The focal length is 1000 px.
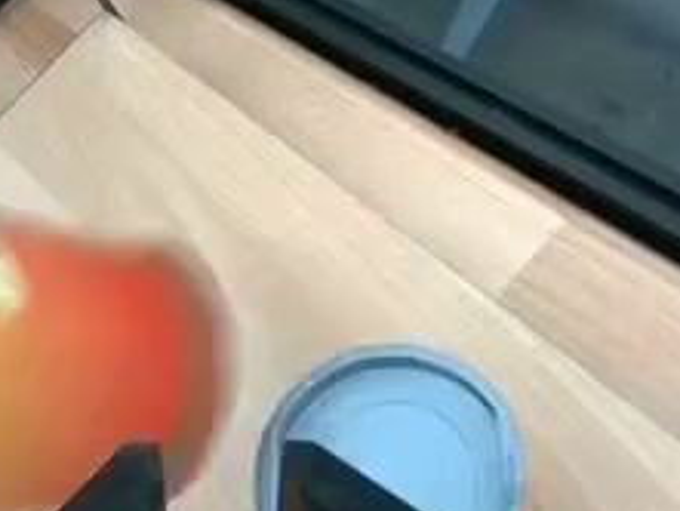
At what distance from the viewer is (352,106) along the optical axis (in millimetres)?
420

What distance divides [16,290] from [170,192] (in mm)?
202

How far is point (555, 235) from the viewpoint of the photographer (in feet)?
1.23

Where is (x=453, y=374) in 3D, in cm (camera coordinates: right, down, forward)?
(2.6, 2.9, 25.1)

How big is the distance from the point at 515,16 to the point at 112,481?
1378 millimetres

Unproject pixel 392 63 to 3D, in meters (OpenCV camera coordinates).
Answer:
(0.019, -0.077, 0.422)

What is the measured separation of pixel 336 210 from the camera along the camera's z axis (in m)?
0.34

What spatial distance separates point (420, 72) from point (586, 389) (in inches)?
6.57

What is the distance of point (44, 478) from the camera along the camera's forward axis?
0.17m

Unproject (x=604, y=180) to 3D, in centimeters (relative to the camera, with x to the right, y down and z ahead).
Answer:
(9.0, -2.6, 37.9)

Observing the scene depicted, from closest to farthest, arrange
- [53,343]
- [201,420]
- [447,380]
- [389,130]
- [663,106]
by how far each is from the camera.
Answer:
[53,343]
[201,420]
[447,380]
[389,130]
[663,106]

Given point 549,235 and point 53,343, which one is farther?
point 549,235

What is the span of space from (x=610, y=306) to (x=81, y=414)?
0.23m

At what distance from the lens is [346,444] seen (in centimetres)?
25.5

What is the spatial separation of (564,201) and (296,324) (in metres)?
0.12

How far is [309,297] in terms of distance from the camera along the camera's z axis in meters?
0.33

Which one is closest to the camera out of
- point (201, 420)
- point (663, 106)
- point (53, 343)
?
point (53, 343)

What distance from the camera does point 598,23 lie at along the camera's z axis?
4.499ft

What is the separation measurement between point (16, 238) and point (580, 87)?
122.5 centimetres

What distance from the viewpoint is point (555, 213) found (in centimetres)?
38.0

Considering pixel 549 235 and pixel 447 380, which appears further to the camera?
pixel 549 235

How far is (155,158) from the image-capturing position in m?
0.37

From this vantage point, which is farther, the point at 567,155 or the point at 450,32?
the point at 450,32
